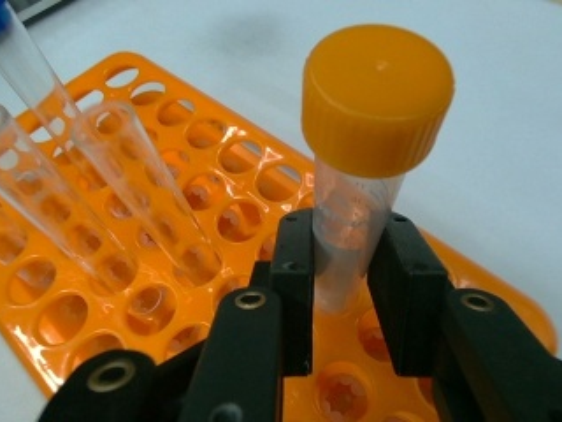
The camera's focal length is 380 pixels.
Operator: From where this photo was taken, how far away is the surface at (274, 166)? Answer in a sentence.
Robot: The camera is 160 mm from the surface at (274, 166).
Operator: How far does the camera sit from the surface at (199, 85)? Tell me briefly.
Robot: 266 mm, roughly.
Operator: Is the distance from the camera to the surface at (487, 25) smaller than the distance from the camera to the surface at (478, 153)? Write 1 for yes and 0 for no.
Robot: 0
Operator: Find the distance between the surface at (287, 72) and the camera. Tell me briefly.
Robot: Looks like 262 mm.
Operator: The surface at (280, 129) is how far from the surface at (287, 72)? Tell me briefly.
Robot: Somewhere around 52 mm.
